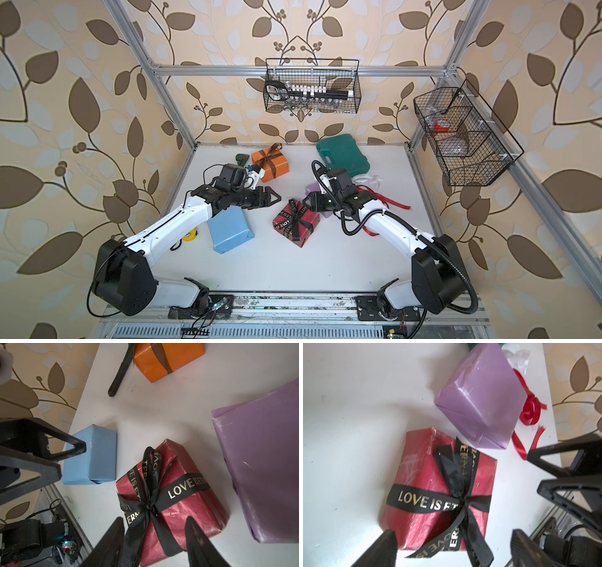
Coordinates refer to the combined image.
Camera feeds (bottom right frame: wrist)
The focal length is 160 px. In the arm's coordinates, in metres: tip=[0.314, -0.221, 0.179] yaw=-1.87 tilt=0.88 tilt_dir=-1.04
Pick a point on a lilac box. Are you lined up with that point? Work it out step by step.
Lilac box: pixel (478, 397)
Going straight down, the gripper lands at: (387, 503)
Gap right in the picture ≈ 0.109 m
Gap up in the picture ≈ 0.137 m
Picture right, in the arm's axes = (cos(yaw), sin(yaw)) = (cos(-1.87), sin(-1.87)) = (-0.295, -0.956)
Picture up, in the arm's axes = (-sin(yaw), cos(yaw)) = (0.956, -0.295)
Move = gap right × picture right + gap up × picture up = 0.109 × (-0.295, -0.956) + 0.137 × (0.956, -0.295) = (0.099, -0.145) m
New position = tip + move = (0.314, -0.221) + (0.099, -0.145) = (0.413, -0.366) m
Length of the move = √(0.099² + (-0.145)²) = 0.176 m
Lined up (within 0.02 m)? 0.176 ≥ 0.02, so no
